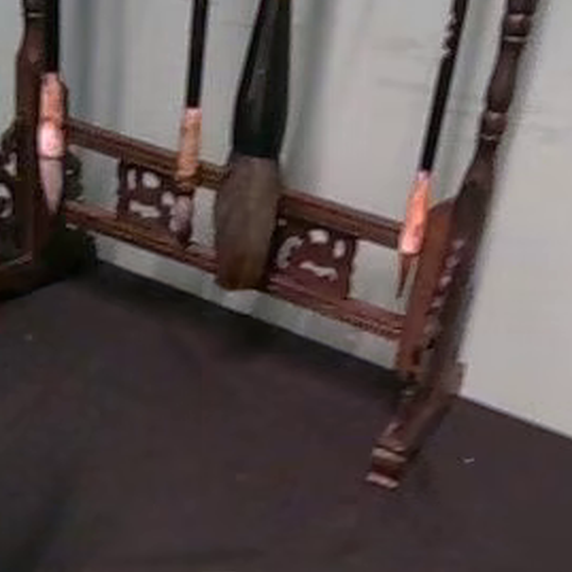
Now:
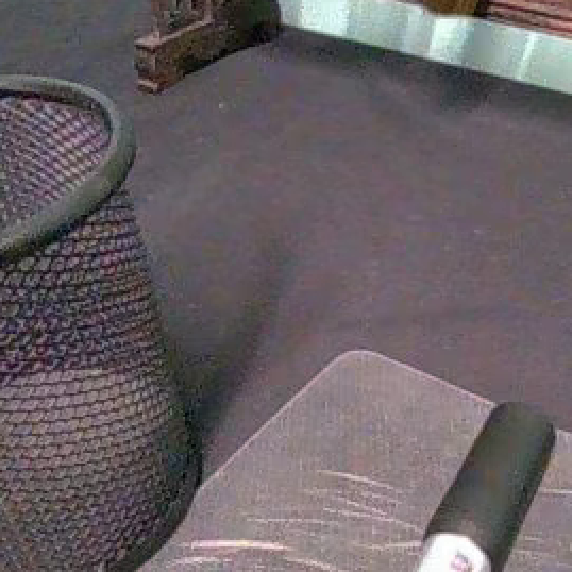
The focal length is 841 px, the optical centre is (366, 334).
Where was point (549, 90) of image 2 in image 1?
[322, 345]
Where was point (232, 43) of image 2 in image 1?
[49, 278]
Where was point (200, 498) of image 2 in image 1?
out of view
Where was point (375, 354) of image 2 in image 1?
out of view
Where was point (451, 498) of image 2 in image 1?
out of view
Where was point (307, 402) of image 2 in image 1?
out of view
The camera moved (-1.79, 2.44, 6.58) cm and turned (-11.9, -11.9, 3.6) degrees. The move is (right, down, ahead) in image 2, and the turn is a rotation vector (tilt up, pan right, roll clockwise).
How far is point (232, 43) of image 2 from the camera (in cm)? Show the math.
Match in image 1: (49, 278)
Lens distortion: small
Without the rotation = (49, 278) rotated by (11.9, 11.9, -3.6) degrees = (222, 120)
Shift in y = 120 - 43 = 77 px
Pixels from centre = 120 - 334 = -214 px
Depth = (focal length * move down - pixels from centre * move ahead) / shift = (841 * 2.44 - (-214) * 6.58) / 77 = (2052.04 - (-1408.12)) / 77 = 3460.16 / 77 = 44.9 cm
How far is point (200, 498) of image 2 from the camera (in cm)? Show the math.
Match in image 1: out of view, so can't triangulate
Estimated depth ≈ 21.8 cm
